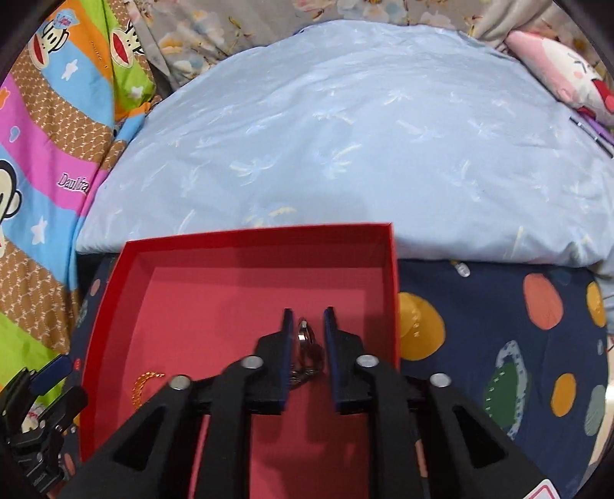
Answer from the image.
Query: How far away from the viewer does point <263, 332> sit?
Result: 160 millimeters
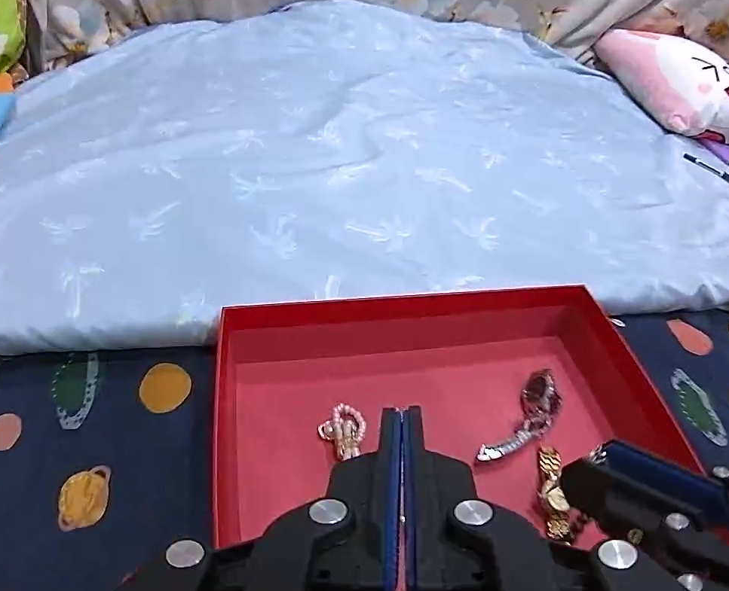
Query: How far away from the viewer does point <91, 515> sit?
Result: 200 millimeters
